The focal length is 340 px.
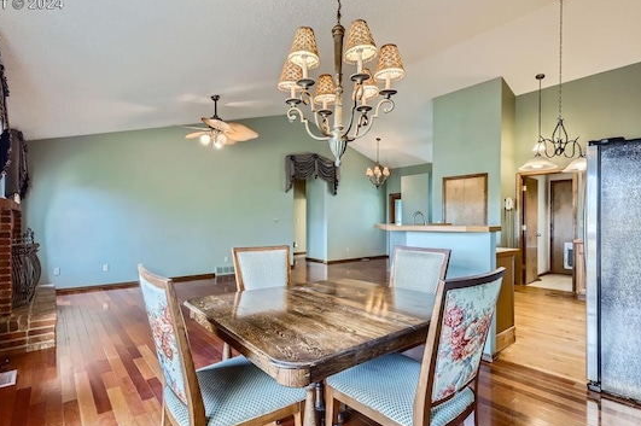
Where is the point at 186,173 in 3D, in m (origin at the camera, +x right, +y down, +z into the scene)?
(-2.48, -0.72, 6.15)

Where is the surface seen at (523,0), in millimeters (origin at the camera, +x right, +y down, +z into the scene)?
(1976, -2075, 3528)

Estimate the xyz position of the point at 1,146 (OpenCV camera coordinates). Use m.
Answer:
(-2.62, -0.54, 2.66)

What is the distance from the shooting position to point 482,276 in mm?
1240

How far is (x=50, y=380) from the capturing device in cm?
234

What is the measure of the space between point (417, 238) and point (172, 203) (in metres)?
4.53

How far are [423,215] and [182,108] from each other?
6059mm

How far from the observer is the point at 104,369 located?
8.30 ft

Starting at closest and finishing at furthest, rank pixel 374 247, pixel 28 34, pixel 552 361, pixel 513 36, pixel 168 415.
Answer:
1. pixel 168 415
2. pixel 28 34
3. pixel 552 361
4. pixel 513 36
5. pixel 374 247

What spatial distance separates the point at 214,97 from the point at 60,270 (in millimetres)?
3577

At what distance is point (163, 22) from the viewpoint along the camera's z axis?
2439 millimetres

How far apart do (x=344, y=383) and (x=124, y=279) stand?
5.29 m

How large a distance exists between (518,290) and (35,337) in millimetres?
6522

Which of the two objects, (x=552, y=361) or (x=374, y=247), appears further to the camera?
(x=374, y=247)

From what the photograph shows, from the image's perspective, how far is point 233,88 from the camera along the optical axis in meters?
4.35

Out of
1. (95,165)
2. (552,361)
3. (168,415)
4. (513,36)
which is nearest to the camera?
(168,415)

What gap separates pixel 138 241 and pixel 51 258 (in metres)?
1.23

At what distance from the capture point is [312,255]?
8.91 m

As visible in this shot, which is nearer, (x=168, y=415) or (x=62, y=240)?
(x=168, y=415)

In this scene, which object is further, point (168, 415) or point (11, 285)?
point (11, 285)

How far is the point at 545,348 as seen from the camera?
3110 mm

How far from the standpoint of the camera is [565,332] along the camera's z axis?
3.58 metres

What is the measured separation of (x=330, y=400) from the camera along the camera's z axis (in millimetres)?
1584
